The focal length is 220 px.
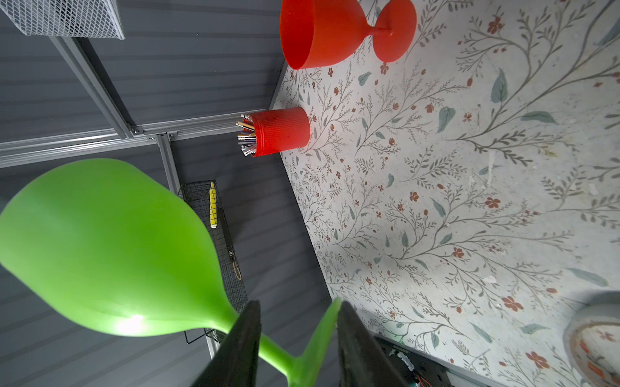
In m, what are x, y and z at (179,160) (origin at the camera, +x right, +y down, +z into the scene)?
(-0.398, -0.088, 0.727)

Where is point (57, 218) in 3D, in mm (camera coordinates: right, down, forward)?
(-103, 12, 93)

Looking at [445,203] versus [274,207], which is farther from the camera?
[274,207]

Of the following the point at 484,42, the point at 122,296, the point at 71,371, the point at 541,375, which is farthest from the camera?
the point at 71,371

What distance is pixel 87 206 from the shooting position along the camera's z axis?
0.317 ft

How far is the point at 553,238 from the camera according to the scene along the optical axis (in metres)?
0.225

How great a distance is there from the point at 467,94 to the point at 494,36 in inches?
2.15

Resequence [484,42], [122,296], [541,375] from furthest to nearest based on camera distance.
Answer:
[541,375] → [484,42] → [122,296]

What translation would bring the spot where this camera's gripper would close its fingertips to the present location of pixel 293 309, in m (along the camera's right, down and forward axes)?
(-0.016, 0.323, 0.621)

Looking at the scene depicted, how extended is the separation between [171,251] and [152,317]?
27 mm

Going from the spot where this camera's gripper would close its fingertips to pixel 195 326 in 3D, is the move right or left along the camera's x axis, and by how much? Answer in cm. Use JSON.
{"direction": "left", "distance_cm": 5.1}

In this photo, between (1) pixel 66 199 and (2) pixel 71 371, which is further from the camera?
(2) pixel 71 371

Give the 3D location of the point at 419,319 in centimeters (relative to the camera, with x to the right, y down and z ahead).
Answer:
(22.9, 23.2, 40.9)

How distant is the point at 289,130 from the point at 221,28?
0.862 ft

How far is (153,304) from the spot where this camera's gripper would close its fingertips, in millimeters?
64

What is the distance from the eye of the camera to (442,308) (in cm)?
36.1

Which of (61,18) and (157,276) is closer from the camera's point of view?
(157,276)

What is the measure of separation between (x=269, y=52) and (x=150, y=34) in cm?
28.1

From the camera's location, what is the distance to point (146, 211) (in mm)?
105

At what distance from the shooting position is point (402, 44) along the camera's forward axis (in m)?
0.312

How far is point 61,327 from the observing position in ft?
1.707

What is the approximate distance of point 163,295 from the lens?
0.324 ft

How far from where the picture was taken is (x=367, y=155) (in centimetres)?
42.8

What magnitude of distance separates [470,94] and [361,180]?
23.0 centimetres

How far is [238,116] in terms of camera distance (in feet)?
2.685

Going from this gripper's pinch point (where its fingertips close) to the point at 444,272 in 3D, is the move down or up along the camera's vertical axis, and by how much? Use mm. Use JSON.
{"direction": "down", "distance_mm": 74}

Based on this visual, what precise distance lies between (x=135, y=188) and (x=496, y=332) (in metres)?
0.438
